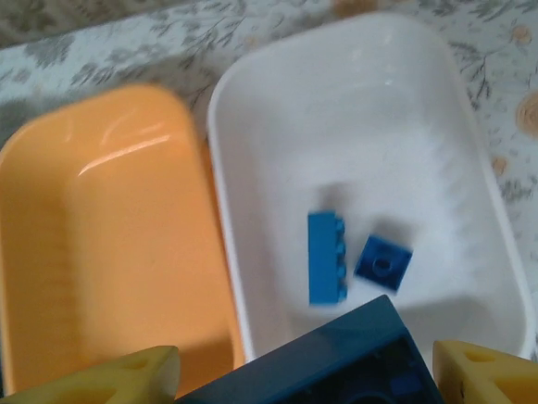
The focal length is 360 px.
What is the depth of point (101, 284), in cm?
30.7
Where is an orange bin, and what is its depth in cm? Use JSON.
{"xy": [111, 241], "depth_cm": 31.2}
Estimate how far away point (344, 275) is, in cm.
25.6
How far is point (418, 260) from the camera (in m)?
0.265
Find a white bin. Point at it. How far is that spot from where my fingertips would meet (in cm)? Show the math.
Where the fingertips would meet: at (303, 359), depth ~ 9.3 cm
White bin: at (370, 111), depth ~ 28.9 cm
Ahead = object depth - fingertip depth = 28.9 - 9.3 = 19.6 cm
Right of the fingertips ~ 5.6 cm
Down from the fingertips ~ -12.4 cm
Distance = sqrt(ahead**2 + right**2 + down**2) = sqrt(19.6**2 + 5.6**2 + (-12.4)**2) = 23.9 cm
